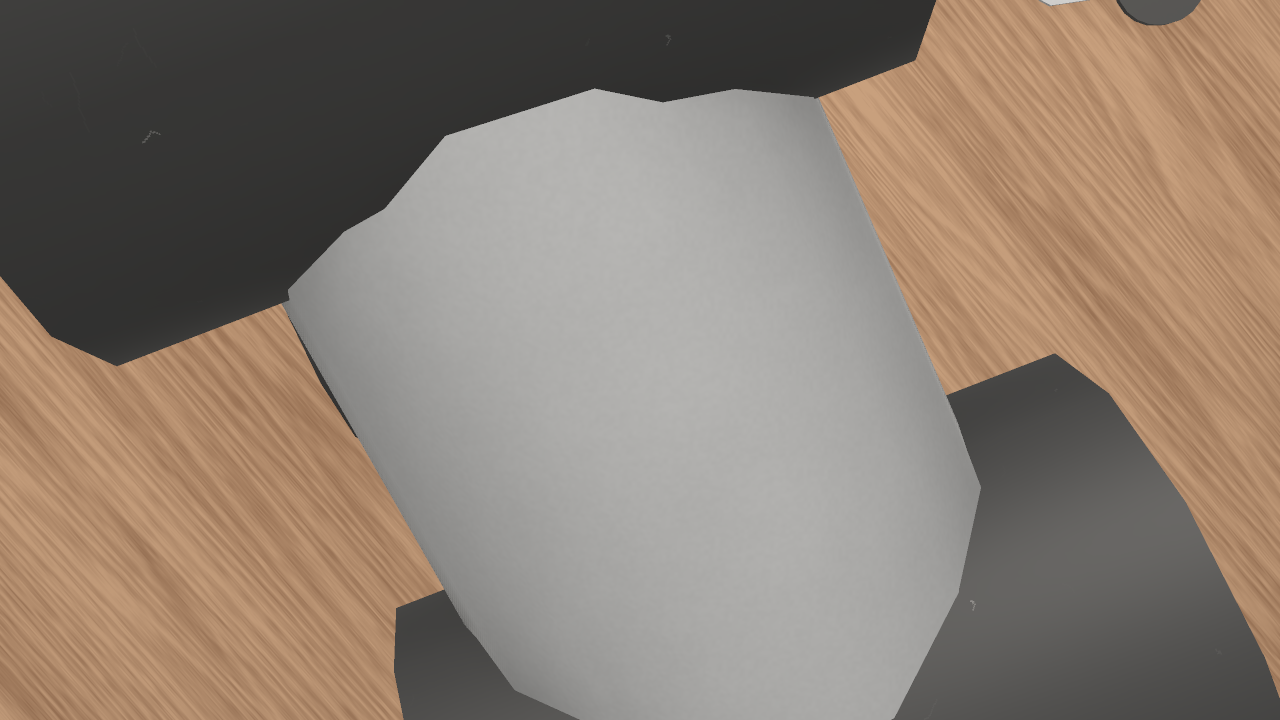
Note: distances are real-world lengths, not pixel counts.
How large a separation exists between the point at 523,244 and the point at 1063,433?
0.08 m

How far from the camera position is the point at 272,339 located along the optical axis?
53.1cm

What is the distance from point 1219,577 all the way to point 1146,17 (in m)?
0.36

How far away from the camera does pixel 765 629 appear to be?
0.20 meters

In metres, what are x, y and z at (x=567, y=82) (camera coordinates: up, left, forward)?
(0.028, 0.007, 0.179)

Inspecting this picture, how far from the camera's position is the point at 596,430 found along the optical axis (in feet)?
0.63

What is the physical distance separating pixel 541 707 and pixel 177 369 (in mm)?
339

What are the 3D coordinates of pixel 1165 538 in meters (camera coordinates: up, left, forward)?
(-0.022, -0.063, 0.213)

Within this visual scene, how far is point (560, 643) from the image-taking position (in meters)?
0.21

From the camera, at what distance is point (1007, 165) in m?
0.54

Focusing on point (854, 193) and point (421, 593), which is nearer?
point (854, 193)

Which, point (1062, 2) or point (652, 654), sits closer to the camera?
point (652, 654)

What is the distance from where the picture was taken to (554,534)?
200 mm

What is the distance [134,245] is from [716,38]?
0.06 m

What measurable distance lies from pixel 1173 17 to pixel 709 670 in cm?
38.9

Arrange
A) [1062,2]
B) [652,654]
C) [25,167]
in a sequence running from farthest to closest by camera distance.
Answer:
1. [1062,2]
2. [652,654]
3. [25,167]

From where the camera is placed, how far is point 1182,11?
53.3 cm

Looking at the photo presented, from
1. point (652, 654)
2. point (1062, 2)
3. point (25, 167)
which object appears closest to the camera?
point (25, 167)

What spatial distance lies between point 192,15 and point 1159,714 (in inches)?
5.23

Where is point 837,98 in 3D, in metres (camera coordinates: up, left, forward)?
(0.079, -0.060, 0.533)

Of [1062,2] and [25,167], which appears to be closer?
[25,167]

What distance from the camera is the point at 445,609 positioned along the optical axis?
241 mm

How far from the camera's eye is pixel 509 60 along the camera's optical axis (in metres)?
0.17
